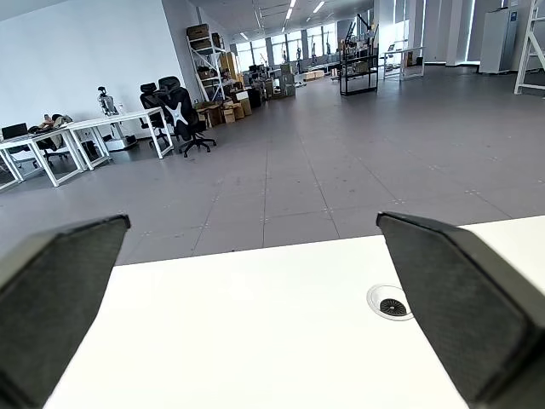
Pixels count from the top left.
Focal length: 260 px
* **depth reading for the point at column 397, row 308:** 36 centimetres
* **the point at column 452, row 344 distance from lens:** 6 centimetres
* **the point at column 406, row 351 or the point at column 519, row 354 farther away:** the point at column 406, row 351
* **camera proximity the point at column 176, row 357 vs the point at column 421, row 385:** the point at column 421, row 385
